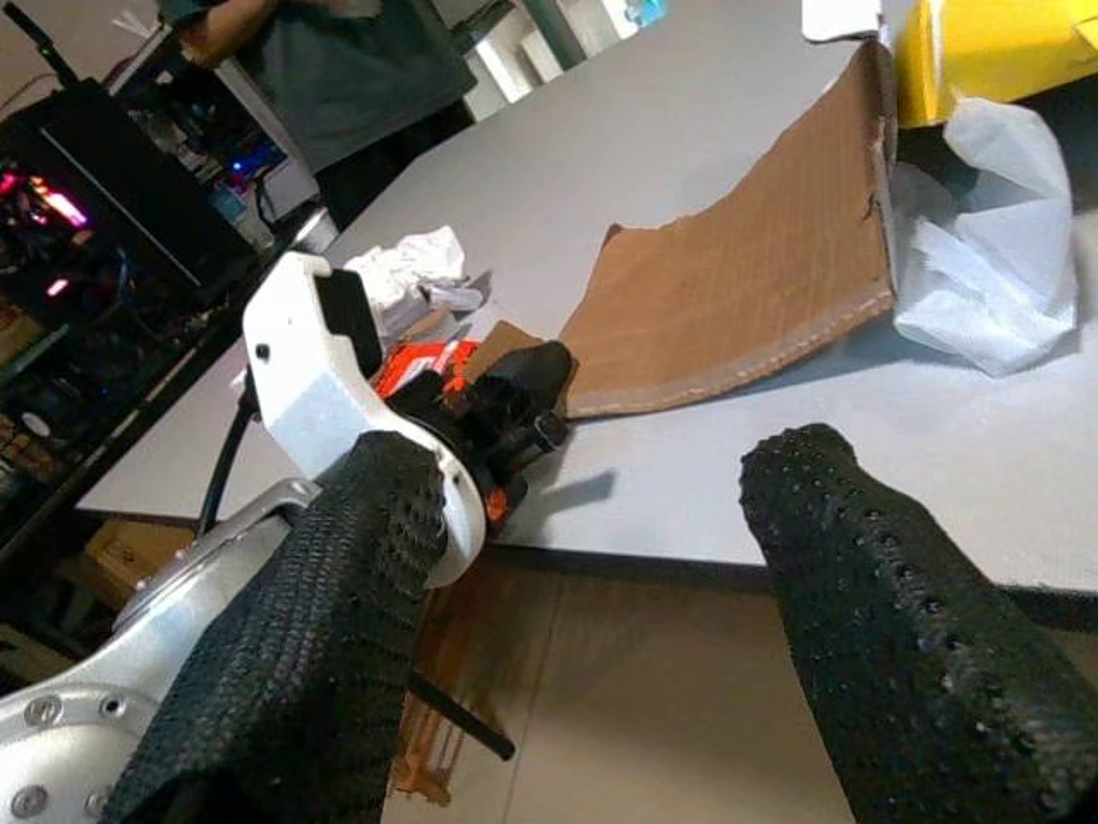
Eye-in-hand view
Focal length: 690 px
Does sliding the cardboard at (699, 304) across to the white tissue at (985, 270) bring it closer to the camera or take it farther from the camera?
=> closer
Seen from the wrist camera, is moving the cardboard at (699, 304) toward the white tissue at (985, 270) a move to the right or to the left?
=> right
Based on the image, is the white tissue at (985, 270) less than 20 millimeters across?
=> No.
